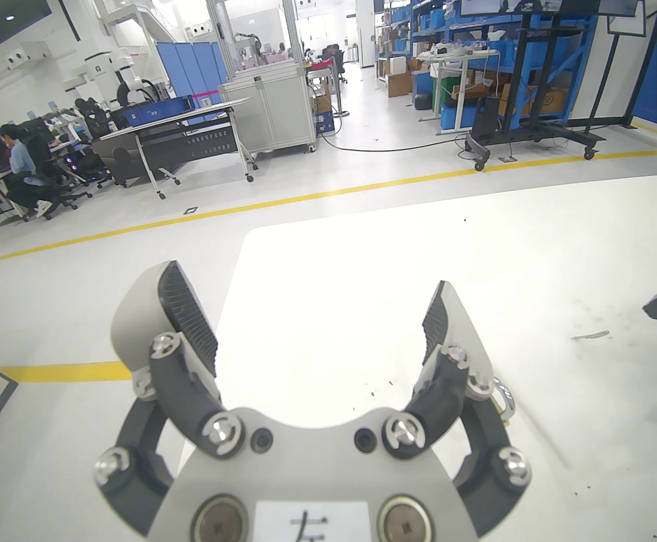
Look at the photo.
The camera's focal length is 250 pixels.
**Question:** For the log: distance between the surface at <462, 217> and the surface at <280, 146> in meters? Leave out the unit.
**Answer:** 2.99

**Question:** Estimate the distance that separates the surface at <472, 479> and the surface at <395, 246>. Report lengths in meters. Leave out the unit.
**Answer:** 0.37

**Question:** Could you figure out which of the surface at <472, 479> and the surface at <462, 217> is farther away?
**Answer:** surface at <462, 217>

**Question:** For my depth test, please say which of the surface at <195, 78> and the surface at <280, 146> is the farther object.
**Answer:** surface at <195, 78>

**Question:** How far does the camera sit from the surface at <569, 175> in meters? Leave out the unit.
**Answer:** 1.75

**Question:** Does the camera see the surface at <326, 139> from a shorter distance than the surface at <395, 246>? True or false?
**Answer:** false

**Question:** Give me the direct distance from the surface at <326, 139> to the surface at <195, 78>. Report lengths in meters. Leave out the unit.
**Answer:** 2.44

